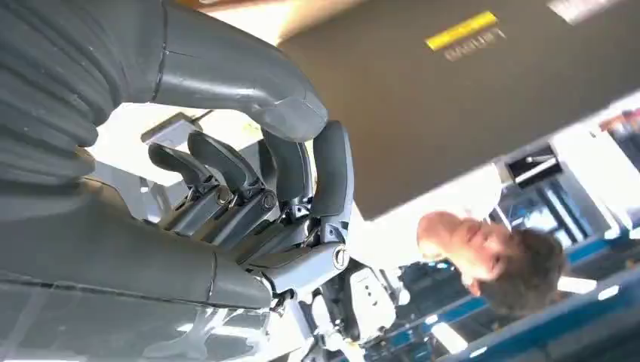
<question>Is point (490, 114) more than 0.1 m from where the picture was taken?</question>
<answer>yep</answer>
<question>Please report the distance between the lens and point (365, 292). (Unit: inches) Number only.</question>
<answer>78.8</answer>
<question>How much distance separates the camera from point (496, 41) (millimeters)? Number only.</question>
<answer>321</answer>
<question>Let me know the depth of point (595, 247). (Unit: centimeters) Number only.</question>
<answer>457.5</answer>
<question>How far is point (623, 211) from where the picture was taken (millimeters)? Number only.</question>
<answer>4469</answer>
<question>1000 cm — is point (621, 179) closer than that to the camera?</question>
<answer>yep</answer>
